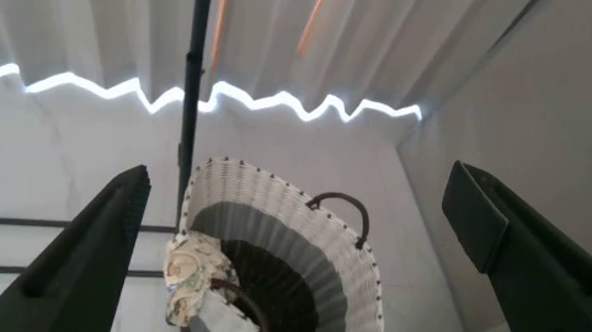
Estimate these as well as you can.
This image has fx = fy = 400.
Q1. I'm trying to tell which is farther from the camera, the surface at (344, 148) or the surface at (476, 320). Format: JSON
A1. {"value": "surface at (344, 148)"}

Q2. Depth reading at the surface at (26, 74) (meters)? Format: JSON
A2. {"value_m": 1.27}

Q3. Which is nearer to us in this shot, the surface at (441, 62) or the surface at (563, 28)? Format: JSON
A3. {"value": "surface at (563, 28)"}

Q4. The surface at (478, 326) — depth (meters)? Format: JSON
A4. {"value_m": 1.28}

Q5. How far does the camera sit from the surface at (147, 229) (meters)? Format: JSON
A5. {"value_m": 1.15}

